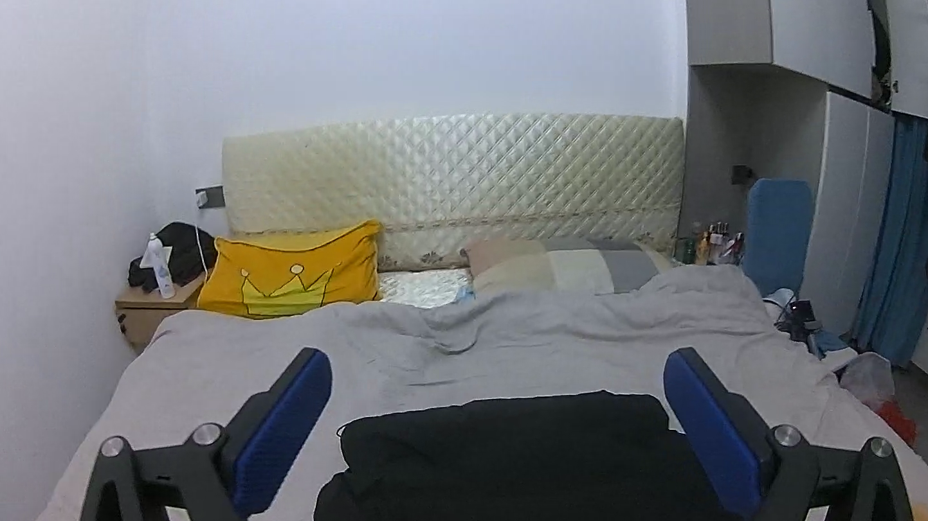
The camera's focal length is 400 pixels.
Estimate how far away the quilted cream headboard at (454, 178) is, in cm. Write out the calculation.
Actual size ≈ 48.6 cm
Opposite edges: (450, 116), (460, 264)
Size in the image = √((460 - 450)² + (264 - 116)²) = 148 px
Depth = focal length · actual size / size in the image = 400 · 48.6 / 148 = 131.4 cm
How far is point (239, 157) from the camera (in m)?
1.102
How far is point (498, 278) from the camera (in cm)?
107.8
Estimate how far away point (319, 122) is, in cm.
118.6
